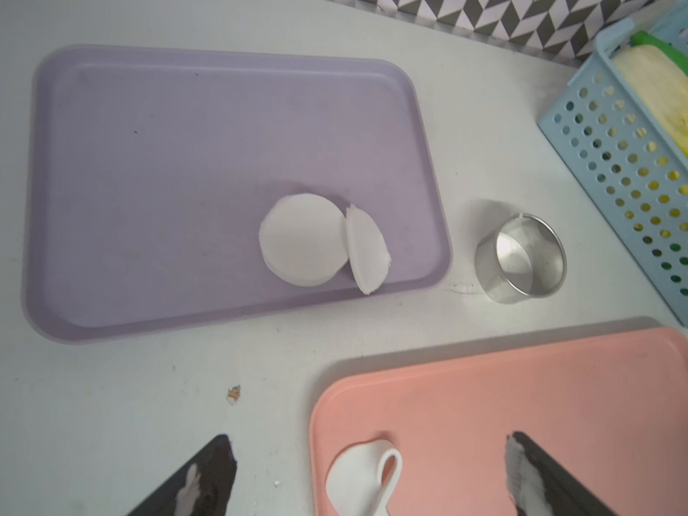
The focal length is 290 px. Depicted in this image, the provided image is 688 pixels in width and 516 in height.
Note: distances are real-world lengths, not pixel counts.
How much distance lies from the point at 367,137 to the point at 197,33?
0.20 m

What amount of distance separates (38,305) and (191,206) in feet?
0.40

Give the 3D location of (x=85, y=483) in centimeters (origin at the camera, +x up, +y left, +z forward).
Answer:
(-14.1, 17.2, 18.9)

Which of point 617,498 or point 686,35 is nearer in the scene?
point 617,498

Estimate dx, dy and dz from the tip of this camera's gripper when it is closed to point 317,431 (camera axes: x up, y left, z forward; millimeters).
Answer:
(-70, 22, 123)

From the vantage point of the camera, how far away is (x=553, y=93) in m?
0.37

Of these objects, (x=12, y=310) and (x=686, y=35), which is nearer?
(x=12, y=310)

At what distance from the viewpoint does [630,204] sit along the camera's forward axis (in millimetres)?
304

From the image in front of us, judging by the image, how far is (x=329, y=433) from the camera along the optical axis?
218mm

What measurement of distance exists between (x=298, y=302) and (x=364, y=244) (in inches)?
2.84

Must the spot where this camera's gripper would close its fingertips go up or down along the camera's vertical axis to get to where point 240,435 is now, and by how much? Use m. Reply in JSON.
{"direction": "down", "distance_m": 0.069}

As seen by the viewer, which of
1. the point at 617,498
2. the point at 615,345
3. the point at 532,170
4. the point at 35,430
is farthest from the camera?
the point at 532,170

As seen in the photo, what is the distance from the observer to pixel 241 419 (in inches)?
8.35

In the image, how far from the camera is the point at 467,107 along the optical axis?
34.5 centimetres

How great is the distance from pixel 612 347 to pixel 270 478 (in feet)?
1.11

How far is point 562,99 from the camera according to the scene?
1.042ft

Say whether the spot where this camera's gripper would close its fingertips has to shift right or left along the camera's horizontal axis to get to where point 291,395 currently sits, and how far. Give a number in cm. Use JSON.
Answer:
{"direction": "left", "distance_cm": 4.2}

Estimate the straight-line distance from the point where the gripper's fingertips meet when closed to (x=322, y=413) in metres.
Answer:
0.14

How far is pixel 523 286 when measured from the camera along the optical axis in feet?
0.93

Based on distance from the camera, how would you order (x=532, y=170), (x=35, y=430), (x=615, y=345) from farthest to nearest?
(x=532, y=170) > (x=615, y=345) > (x=35, y=430)

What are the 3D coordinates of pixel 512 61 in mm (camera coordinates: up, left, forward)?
(238, -218, 380)

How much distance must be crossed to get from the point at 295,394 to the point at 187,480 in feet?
0.52

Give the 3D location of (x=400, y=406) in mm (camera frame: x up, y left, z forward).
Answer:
(-114, -47, 232)

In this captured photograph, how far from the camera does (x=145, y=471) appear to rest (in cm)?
19.5

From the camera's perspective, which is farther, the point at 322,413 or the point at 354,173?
the point at 354,173

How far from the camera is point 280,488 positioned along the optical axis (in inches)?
8.01

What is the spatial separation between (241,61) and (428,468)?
0.39m
